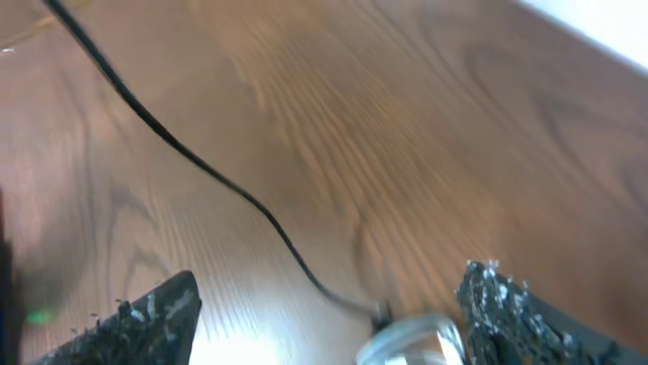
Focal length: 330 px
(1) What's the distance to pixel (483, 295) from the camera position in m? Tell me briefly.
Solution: The distance between the lens and pixel (483, 295) is 0.079 metres.
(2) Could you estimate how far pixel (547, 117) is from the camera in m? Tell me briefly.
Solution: The camera sees pixel (547, 117) at a depth of 0.340 metres.
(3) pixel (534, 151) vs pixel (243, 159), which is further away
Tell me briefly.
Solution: Measured from the camera, the farther of pixel (534, 151) and pixel (243, 159) is pixel (243, 159).
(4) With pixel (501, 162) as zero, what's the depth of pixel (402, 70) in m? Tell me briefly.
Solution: In this image, pixel (402, 70) is behind pixel (501, 162) by roughly 0.079 metres.
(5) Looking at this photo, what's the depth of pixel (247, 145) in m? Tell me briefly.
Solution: Measured from the camera, pixel (247, 145) is 0.409 metres away.
